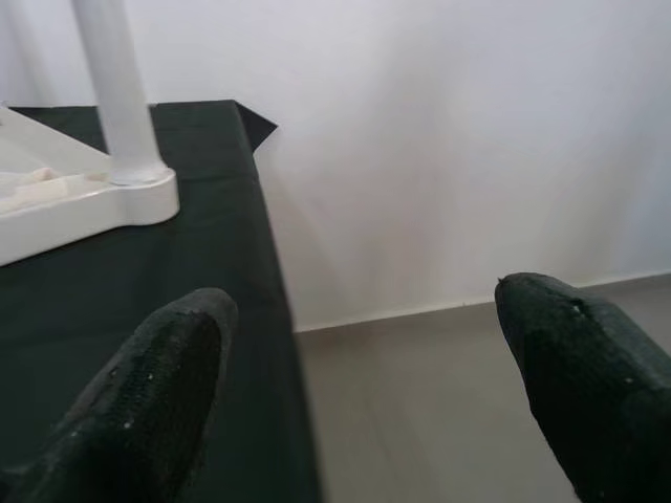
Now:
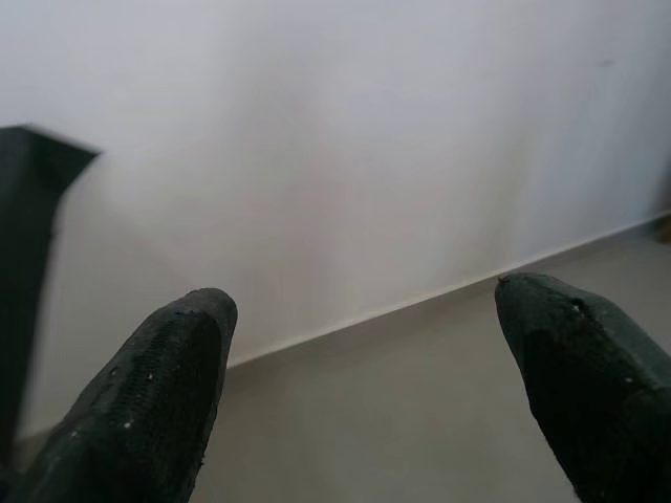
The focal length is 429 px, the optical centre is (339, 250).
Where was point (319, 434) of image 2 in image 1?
[411, 393]
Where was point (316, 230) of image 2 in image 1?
[431, 214]
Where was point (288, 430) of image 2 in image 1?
[384, 385]
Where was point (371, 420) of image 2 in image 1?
[459, 390]
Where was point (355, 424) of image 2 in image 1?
[445, 391]
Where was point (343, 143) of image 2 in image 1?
[468, 139]
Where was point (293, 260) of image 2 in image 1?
[406, 239]
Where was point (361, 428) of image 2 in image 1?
[449, 395]
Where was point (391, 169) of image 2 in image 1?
[507, 167]
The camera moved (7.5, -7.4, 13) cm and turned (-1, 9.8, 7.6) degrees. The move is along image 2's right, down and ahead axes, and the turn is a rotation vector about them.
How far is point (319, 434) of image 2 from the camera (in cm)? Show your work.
Match in image 1: (411, 393)
Lens distortion: small
Without the rotation = (411, 393) rotated by (1, -9.8, -7.6) degrees = (354, 377)
Disparity in y = 377 − 434 = -57 px
Pixels from centre = 377 − 250 = 127 px
Depth = (focal length × move down − pixels from centre × move ahead) / disparity = (429 × (-7.4) − 127 × 13) / (-57) = (-3174.6 − 1651) / (-57) = -4825.6 / (-57) = 84.7 cm
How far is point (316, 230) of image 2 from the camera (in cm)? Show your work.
Match in image 1: (431, 214)
Lens distortion: small
Without the rotation = (431, 214) rotated by (1, -9.8, -7.6) degrees = (351, 200)
Disparity in x = 351 − 316 = 35 px
Pixels from centre = 351 − 339 = 12 px
Depth = (focal length × move right − pixels from centre × move ahead) / disparity = (429 × 7.5 − 12 × 13) / 35 = (3217.5 − 156) / 35 = 3061.5 / 35 = 87.5 cm
